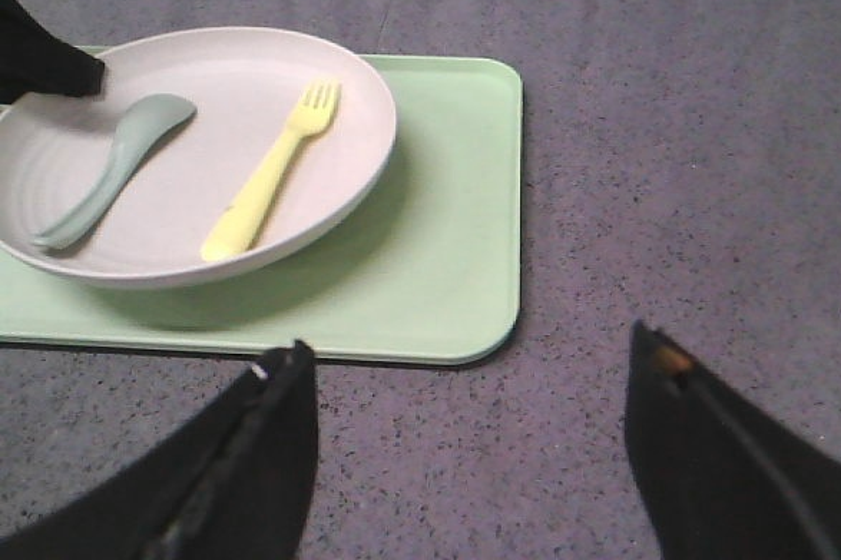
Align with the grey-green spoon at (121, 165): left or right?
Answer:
left
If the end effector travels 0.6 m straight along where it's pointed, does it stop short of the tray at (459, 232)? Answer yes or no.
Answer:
no
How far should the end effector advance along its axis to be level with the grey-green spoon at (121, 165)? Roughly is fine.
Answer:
12 in
